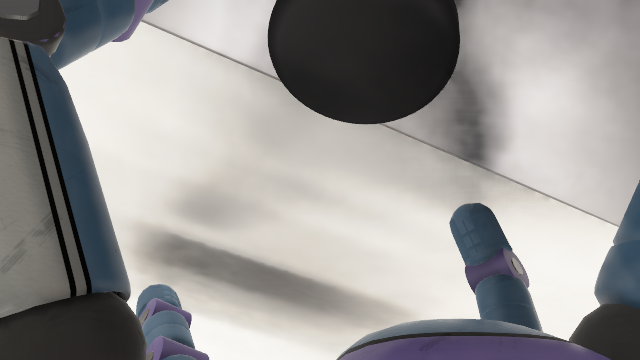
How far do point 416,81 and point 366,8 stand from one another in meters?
0.027

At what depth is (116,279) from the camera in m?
0.060

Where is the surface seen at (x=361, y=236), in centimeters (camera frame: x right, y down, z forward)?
(2.8, 3.8, 27.8)

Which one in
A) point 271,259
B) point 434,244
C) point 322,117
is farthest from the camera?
point 271,259

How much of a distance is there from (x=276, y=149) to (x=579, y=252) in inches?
7.54

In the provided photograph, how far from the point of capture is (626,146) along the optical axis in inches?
6.77

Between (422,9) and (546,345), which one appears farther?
(422,9)

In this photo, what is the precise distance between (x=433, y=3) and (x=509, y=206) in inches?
6.11

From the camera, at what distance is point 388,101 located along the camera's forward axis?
0.132m

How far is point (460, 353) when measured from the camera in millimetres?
32

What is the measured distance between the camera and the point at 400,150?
20.7 centimetres

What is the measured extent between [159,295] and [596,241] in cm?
24.4

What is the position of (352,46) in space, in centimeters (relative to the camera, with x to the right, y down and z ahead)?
(0.9, -3.8, 11.8)

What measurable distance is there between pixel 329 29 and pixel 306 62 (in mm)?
14

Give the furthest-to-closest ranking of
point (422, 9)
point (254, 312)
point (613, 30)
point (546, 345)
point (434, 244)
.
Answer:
point (254, 312), point (434, 244), point (613, 30), point (422, 9), point (546, 345)

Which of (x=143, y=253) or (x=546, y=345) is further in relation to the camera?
(x=143, y=253)

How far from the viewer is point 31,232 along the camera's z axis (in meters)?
0.054

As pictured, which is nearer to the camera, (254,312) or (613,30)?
(613,30)

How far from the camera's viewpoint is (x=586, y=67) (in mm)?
147

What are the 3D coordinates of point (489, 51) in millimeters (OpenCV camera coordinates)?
(60, -45, 148)

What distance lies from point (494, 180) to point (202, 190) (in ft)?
0.562

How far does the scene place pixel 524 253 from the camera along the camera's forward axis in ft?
0.862

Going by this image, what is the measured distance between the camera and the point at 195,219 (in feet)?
0.972
